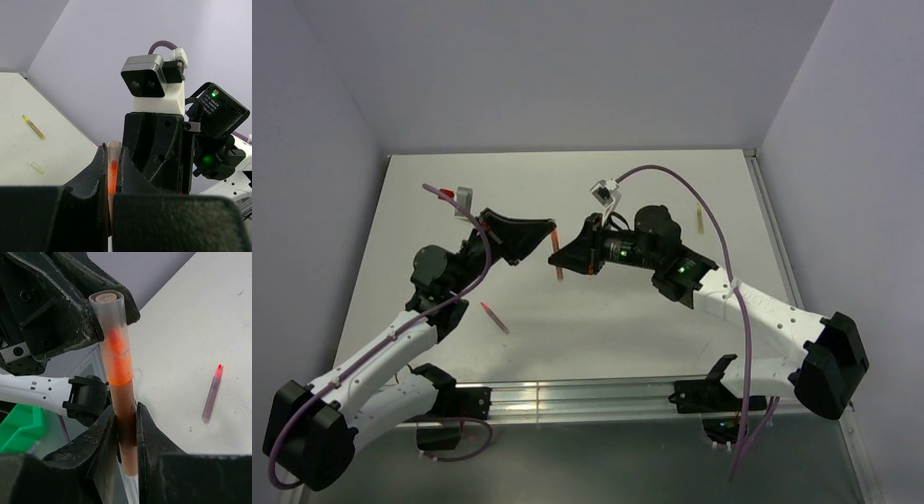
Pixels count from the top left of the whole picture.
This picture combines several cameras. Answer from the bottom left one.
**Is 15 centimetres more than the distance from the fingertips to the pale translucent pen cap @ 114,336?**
Yes.

